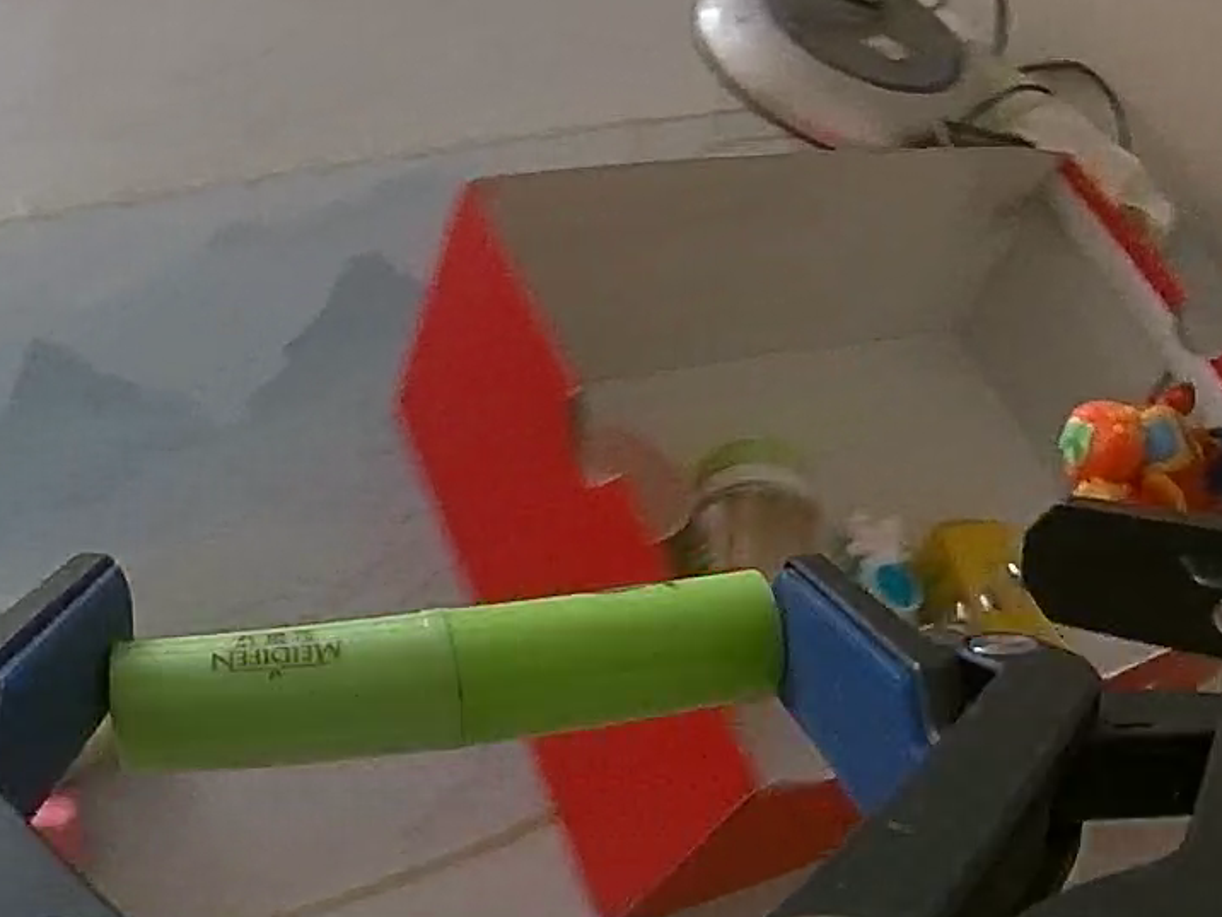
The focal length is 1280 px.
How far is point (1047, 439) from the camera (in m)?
0.494
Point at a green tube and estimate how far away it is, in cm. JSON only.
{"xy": [618, 654], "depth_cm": 13.3}
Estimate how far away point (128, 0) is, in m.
0.594
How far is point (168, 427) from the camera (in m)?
0.424
